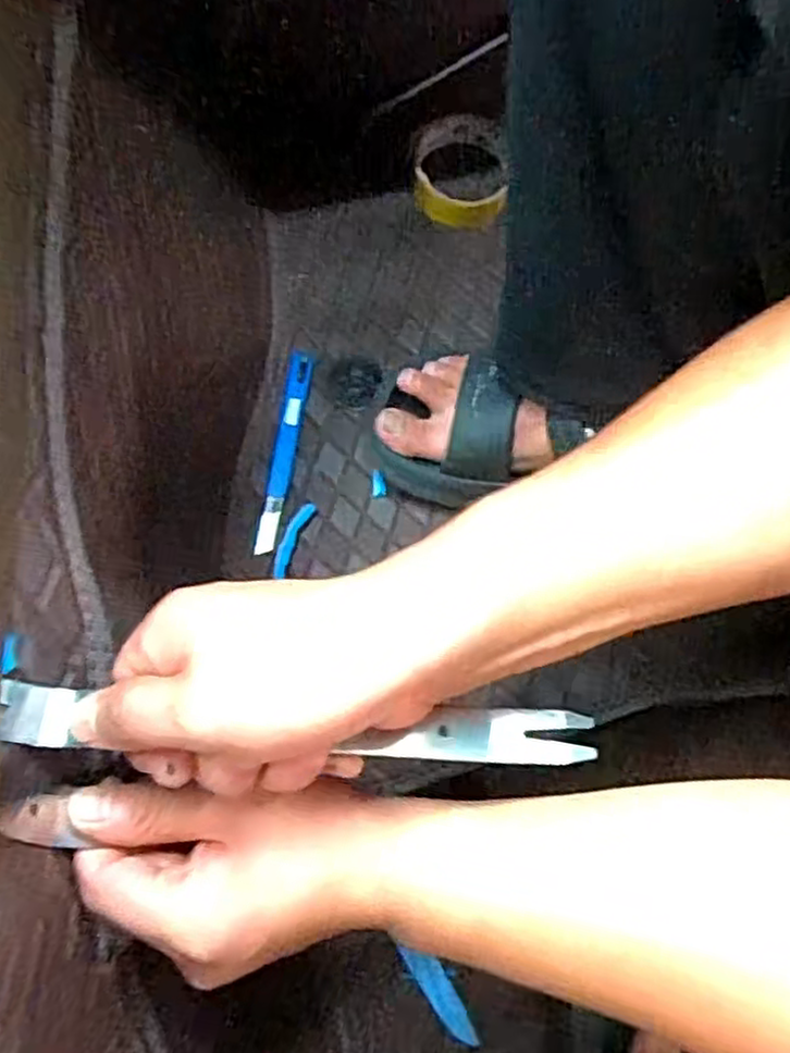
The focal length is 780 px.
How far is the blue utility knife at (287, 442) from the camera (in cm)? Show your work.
Edges: (303, 353), (264, 555)
Physical span parallel to the image plane ≈ 15.1 cm
Span in the image = √((303 − 264)² + (555 − 353)²) = 206 px
Distance from the camera = focal length × physical span / span in the image = 780 × 15.1 / 206 = 57.2 cm
